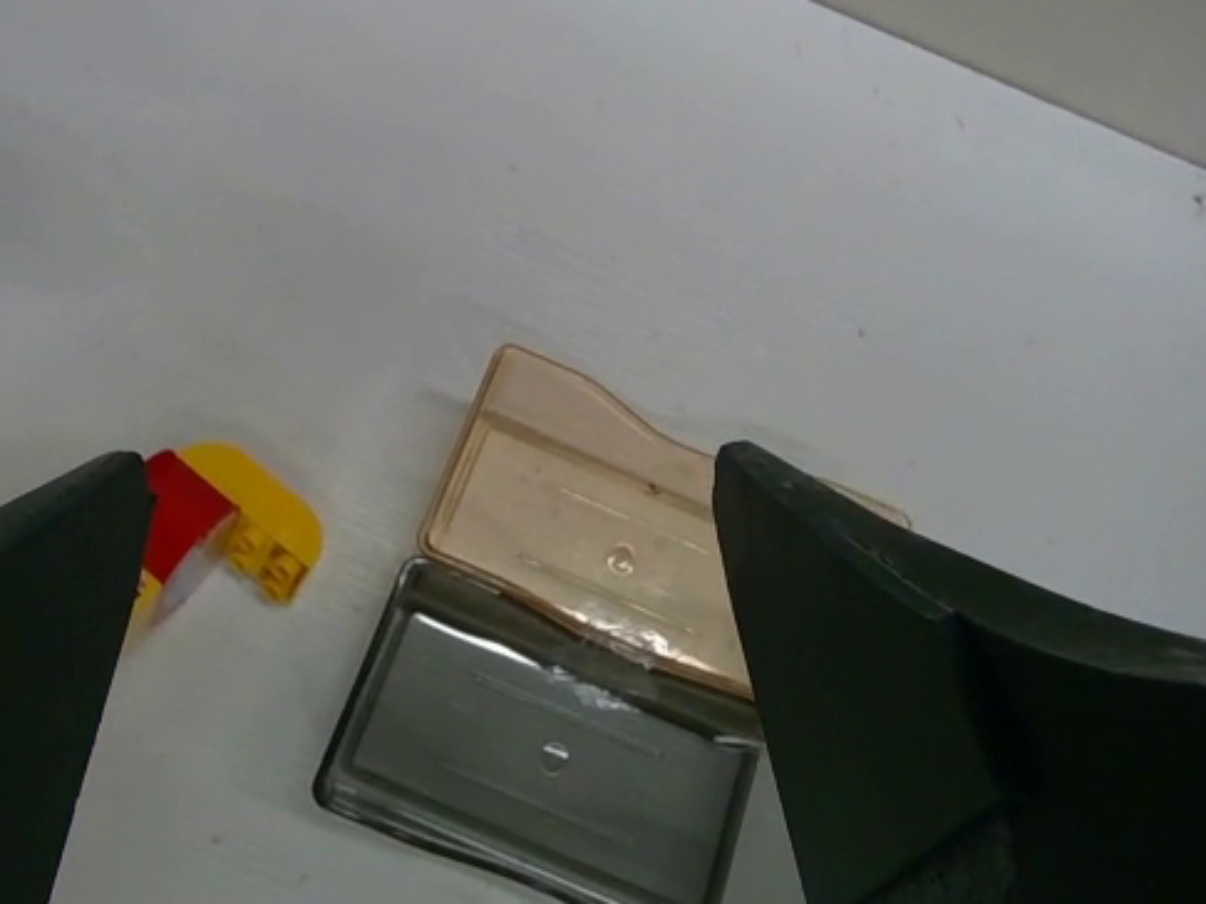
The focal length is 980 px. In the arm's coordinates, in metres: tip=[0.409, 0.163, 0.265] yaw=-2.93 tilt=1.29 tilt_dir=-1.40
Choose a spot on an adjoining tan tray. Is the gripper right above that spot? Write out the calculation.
Adjoining tan tray: pixel (596, 522)
Spot straight below the gripper: (363, 646)
Gap right in the image ≈ 0.091 m
Gap up in the image ≈ 0.048 m
Image right, in the arm's axes = (cos(yaw), sin(yaw)) = (cos(-2.93), sin(-2.93)) = (-0.978, -0.210)
Image up, in the arm's axes = (-sin(yaw), cos(yaw)) = (0.210, -0.978)
Move = gap right * image right + gap up * image up = 0.091 * (-0.978, -0.210) + 0.048 * (0.210, -0.978) = (-0.079, -0.066) m
New position = tip + move = (0.409, 0.163) + (-0.079, -0.066) = (0.330, 0.097) m
Length of the move = sqrt((-0.079)^2 + (-0.066)^2) = 0.103 m
Lined up (within 0.02 m)? 0.103 >= 0.02, so no
